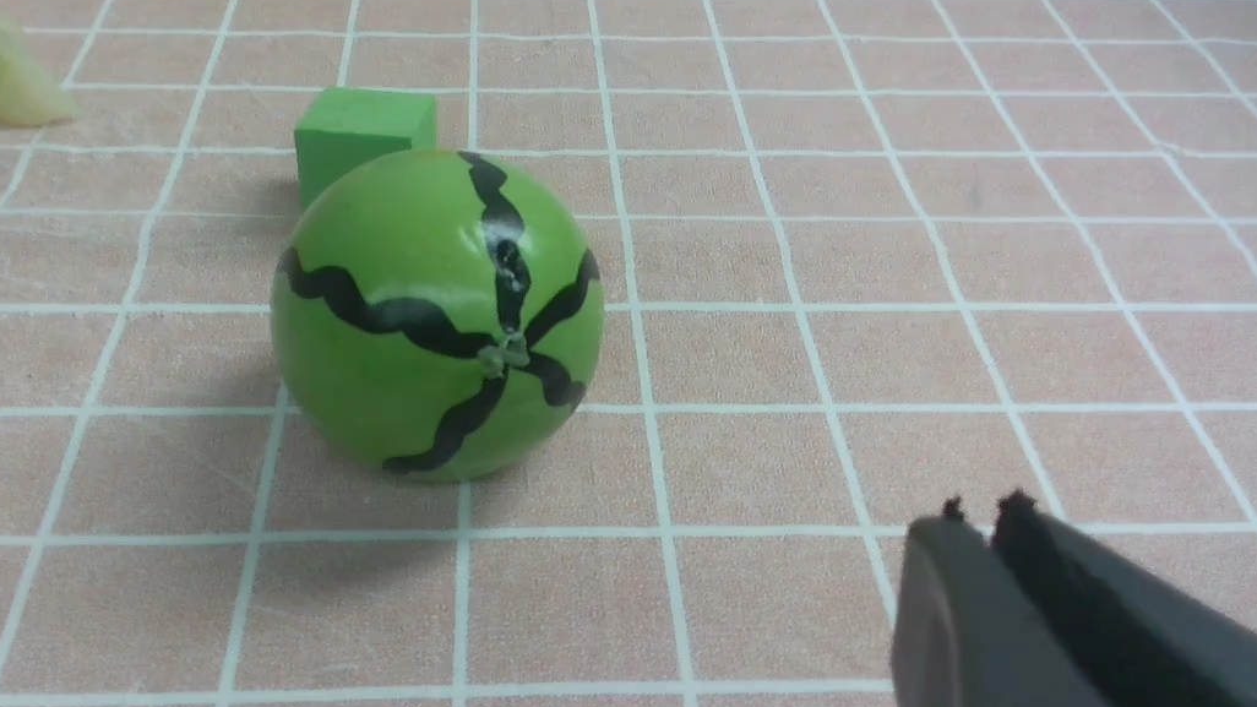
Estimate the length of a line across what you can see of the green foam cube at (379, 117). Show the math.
Actual size ≈ 4.5 cm
Endpoints: (295, 157), (428, 95)
Size in the image = √((428 − 295)² + (157 − 95)²) = 147 px
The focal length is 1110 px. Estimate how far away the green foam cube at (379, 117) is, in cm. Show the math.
Distance = focal length × actual size ÷ size in the image = 1110 × 4.5 ÷ 147 = 34.0 cm
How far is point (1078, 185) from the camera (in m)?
0.371
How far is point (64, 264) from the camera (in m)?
0.336
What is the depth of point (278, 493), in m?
0.273
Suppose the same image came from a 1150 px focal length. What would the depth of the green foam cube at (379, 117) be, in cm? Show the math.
Distance = focal length × actual size ÷ size in the image = 1150 × 4.5 ÷ 147 = 35.2 cm
